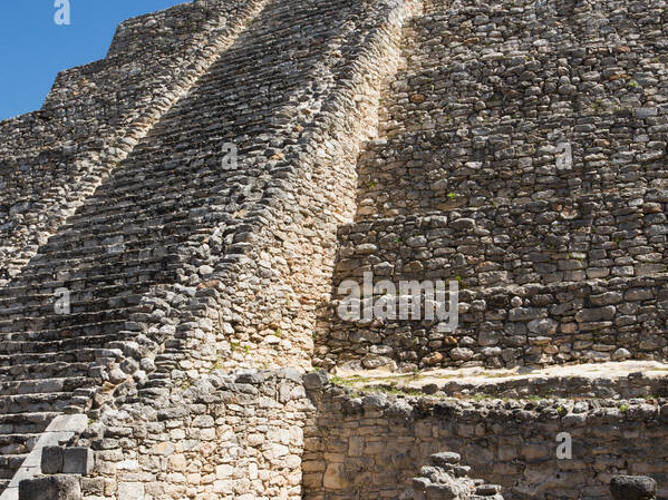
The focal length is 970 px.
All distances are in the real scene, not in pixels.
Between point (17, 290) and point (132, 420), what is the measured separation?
6369 millimetres

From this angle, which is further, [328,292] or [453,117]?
[453,117]

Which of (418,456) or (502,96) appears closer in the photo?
(418,456)

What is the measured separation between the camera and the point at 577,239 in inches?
669

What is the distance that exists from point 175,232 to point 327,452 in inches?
207

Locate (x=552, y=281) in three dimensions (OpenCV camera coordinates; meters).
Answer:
(3.81, 0.54, 16.78)

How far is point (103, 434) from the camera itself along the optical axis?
39.5 feet

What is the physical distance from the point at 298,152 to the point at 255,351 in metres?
4.75

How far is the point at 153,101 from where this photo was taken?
975 inches

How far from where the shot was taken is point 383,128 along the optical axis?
74.5ft

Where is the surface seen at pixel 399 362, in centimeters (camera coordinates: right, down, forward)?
(115, 196, 1675)

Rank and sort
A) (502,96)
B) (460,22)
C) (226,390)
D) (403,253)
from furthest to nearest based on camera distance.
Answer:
(460,22) → (502,96) → (403,253) → (226,390)

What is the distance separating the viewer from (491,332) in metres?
16.2

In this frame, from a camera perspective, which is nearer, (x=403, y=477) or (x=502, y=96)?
(x=403, y=477)

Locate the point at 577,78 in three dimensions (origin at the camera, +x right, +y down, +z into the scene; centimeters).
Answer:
(520, -364, 2093)

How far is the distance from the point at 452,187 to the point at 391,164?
1.61 m

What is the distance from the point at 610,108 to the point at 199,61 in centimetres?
1187

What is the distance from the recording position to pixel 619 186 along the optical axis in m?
17.8

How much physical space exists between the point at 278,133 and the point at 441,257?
464cm

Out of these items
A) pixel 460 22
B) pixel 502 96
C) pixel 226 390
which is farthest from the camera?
pixel 460 22

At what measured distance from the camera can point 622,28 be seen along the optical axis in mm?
22845

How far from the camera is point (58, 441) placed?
12475 mm

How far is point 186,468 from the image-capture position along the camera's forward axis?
514 inches
